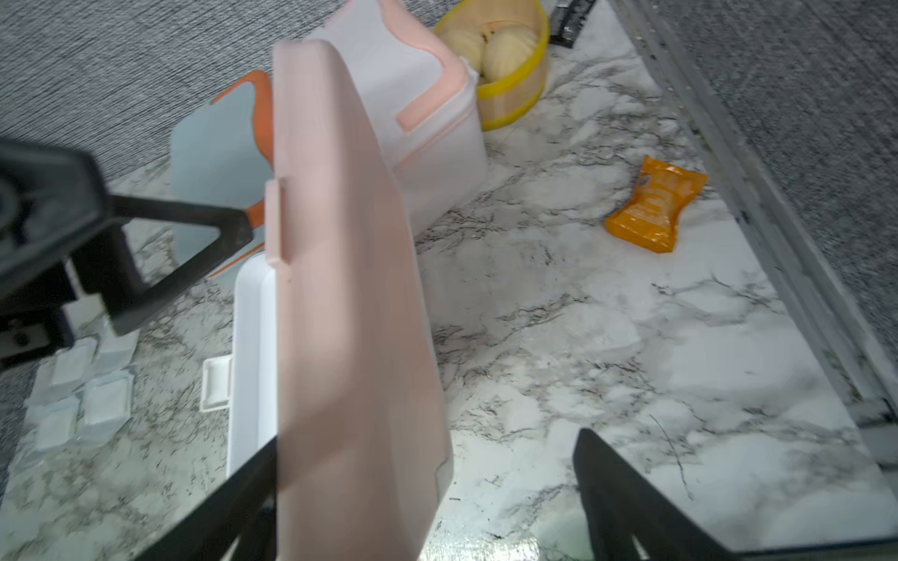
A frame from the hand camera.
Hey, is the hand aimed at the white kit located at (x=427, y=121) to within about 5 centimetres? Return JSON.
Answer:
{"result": false}
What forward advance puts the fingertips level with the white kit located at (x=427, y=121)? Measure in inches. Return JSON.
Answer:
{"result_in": 10}
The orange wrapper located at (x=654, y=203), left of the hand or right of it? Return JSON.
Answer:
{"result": "right"}
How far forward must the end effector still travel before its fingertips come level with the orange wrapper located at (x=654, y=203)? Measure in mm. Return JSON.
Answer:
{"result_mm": 269}
